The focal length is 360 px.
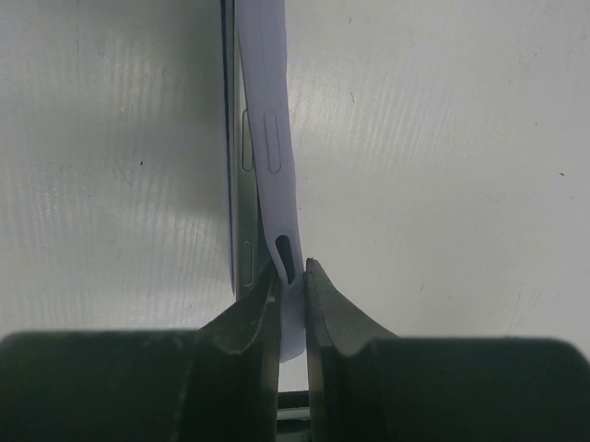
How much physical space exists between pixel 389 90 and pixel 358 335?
0.485ft

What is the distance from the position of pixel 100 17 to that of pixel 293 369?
220 millimetres

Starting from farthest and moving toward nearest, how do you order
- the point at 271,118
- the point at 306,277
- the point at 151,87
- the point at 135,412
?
the point at 151,87, the point at 306,277, the point at 271,118, the point at 135,412

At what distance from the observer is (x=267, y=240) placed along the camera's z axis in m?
0.111

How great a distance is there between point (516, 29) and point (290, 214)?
17.6 cm

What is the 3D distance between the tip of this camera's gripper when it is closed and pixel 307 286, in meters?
0.034

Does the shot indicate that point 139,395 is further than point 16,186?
No

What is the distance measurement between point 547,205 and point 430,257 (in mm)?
92

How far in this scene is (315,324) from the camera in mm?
85

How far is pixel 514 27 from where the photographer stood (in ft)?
0.622

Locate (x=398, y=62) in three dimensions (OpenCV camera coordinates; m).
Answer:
(0.052, -0.083, 0.180)

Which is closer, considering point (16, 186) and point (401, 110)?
point (16, 186)

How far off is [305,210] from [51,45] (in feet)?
0.435

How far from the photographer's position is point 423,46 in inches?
7.10

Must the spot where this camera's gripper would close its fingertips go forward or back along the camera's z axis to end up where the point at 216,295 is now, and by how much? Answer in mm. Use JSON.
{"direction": "forward", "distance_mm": 54}

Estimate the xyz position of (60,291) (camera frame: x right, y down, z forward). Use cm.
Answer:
(-11.8, 3.3, 17.9)

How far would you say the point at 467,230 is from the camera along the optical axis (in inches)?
9.30

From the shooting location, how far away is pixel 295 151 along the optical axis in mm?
184

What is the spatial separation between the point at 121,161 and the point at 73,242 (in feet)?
0.154

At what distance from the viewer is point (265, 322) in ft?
0.281

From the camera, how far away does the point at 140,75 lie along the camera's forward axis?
15.2cm

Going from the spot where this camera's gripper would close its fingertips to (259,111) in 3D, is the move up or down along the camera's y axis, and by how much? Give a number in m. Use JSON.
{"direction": "up", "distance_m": 0.048}

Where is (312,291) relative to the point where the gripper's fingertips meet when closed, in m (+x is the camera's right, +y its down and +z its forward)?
(0.006, 0.002, -0.042)

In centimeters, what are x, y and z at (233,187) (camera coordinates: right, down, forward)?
(-3.1, -1.9, 17.8)

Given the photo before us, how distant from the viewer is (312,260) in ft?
0.473

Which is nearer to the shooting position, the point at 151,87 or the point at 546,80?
the point at 151,87

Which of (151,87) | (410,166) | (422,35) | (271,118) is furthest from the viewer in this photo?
(410,166)
